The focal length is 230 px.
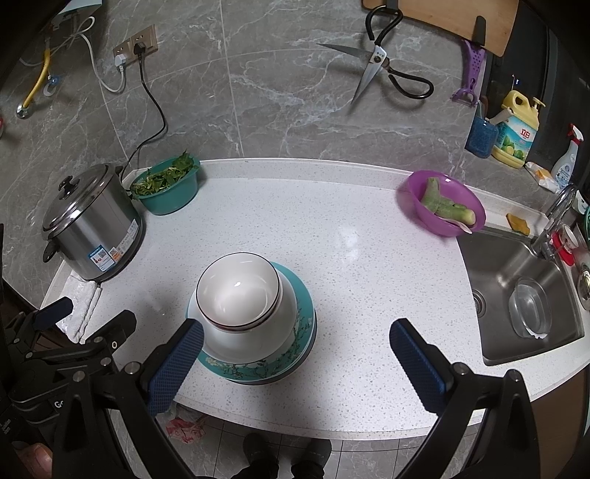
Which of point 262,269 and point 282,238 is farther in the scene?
point 282,238

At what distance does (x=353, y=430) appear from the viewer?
0.251 m

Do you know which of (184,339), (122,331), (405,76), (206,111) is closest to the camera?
(184,339)

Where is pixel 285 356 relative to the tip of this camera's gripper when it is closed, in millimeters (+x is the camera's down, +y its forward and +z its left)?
(100, 155, 13)

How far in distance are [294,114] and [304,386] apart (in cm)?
56.0

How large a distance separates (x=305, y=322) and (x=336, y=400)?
133mm

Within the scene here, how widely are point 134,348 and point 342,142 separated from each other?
0.655 m

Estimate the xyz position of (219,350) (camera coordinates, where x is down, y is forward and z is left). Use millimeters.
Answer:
(127, 273, 100)

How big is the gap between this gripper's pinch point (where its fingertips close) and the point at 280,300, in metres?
0.157

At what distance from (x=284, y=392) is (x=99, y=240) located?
47.2 cm

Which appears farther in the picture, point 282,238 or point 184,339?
point 282,238

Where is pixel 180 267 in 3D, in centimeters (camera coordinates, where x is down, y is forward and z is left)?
(2.6, 44.4, 24.3)

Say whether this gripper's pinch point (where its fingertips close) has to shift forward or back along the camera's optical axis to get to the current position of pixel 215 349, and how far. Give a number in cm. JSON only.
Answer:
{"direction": "forward", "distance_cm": 14.5}

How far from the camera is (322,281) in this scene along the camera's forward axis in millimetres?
412

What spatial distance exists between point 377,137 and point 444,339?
1.551 feet

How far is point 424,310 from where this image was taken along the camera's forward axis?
364mm

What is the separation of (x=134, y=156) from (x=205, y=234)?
47.7 centimetres

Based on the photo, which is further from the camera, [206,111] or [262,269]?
[206,111]

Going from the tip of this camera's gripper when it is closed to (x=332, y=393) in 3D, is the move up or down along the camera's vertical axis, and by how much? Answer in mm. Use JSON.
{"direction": "down", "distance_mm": 171}

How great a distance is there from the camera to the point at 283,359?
283 millimetres

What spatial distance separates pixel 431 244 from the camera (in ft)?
1.496

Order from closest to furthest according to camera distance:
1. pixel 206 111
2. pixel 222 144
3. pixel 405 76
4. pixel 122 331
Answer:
pixel 122 331
pixel 405 76
pixel 206 111
pixel 222 144

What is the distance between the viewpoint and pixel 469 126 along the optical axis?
0.372 metres

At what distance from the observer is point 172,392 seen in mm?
73

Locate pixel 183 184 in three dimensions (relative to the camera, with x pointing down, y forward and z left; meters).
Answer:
(-0.182, 0.515, 0.284)

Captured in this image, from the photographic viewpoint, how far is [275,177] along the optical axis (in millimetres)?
613

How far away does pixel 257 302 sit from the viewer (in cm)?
31.5
